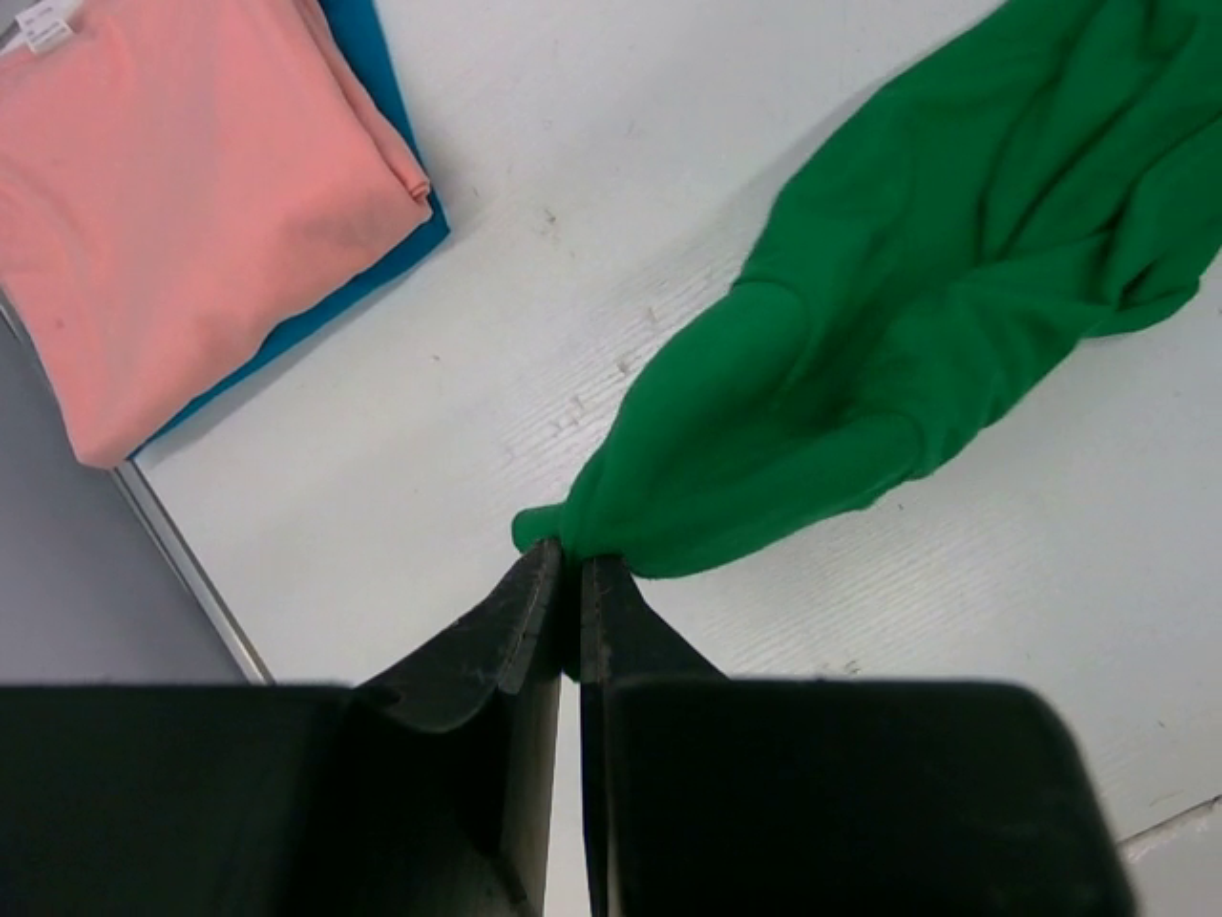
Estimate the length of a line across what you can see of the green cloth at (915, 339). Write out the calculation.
True span: about 14.0 cm
Edges: (800, 172), (978, 430)
Span in pixels = sqrt((978 - 800)^2 + (430 - 172)^2) = 313 px
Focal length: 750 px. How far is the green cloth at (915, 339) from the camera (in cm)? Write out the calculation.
Depth = focal length * true span / span in pixels = 750 * 14.0 / 313 = 33.5 cm
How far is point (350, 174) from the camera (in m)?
0.327
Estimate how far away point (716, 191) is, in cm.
36.8
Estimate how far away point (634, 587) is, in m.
0.118
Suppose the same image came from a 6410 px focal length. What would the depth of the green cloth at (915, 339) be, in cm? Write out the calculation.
Depth = focal length * true span / span in pixels = 6410 * 14.0 / 313 = 286.7 cm
